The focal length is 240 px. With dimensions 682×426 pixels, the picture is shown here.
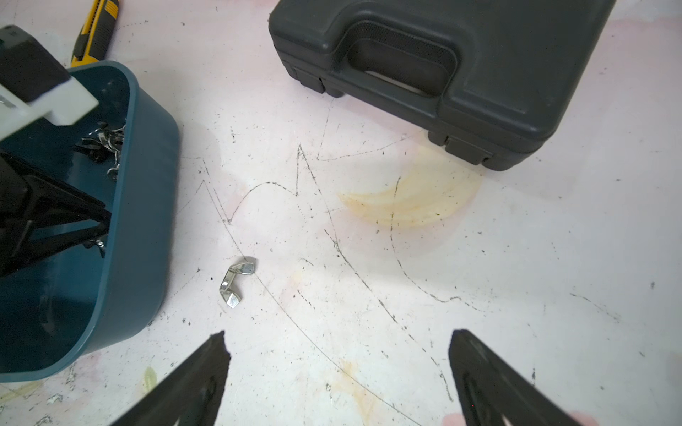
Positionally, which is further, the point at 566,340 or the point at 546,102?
the point at 566,340

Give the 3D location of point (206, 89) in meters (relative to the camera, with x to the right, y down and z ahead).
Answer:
(-0.153, -0.130, 0.279)

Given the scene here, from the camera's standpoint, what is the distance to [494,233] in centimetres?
19.3

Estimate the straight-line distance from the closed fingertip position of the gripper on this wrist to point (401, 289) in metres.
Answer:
0.113

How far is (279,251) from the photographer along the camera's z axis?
0.220 metres

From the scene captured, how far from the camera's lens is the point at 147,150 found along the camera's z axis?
0.694 feet

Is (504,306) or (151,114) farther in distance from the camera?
(151,114)

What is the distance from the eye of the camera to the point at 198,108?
27.5 centimetres

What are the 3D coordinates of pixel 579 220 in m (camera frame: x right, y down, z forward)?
(0.188, 0.009, 0.185)

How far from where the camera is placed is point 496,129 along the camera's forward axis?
0.511ft

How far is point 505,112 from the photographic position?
149 mm

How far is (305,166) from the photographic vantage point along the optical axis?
23.5 cm

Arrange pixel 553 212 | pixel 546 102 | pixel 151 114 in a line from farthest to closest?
pixel 151 114
pixel 553 212
pixel 546 102

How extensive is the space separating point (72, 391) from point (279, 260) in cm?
22.5

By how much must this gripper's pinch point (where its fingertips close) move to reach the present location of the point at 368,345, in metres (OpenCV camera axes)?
(0.024, 0.051, 0.094)

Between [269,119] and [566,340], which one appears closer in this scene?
[566,340]

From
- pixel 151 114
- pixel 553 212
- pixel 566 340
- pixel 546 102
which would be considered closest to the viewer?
pixel 546 102

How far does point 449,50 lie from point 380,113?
0.075m

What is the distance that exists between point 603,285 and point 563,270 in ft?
0.084

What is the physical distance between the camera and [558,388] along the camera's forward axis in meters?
0.164

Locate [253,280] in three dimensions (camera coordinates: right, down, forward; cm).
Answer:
(-7.6, 6.1, 21.7)

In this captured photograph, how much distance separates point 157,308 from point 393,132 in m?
0.265

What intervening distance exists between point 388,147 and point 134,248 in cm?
22.8

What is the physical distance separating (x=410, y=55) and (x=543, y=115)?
0.341 ft

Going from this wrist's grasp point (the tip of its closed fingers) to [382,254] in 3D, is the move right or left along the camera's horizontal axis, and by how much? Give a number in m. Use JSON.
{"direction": "right", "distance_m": 0.038}

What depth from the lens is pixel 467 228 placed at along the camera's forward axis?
19.7 centimetres

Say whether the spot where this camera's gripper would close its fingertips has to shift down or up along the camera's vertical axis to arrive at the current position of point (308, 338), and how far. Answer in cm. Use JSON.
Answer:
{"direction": "down", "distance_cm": 5.0}
